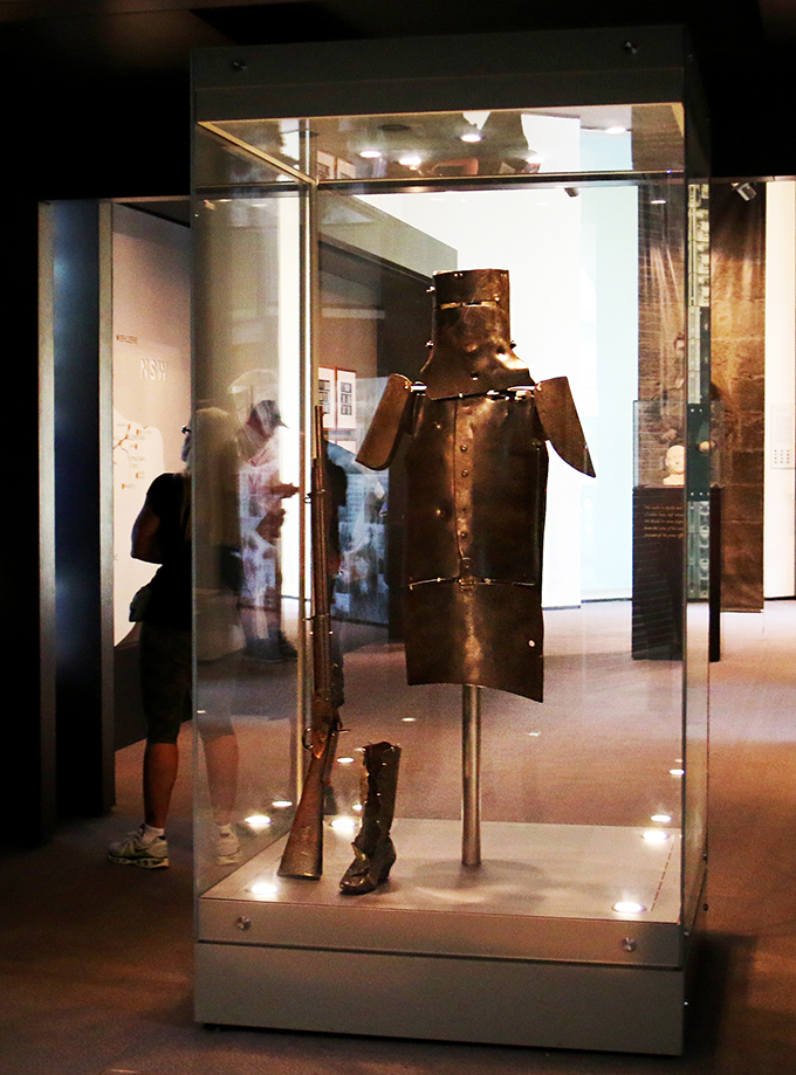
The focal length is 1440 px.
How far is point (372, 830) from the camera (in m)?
3.471
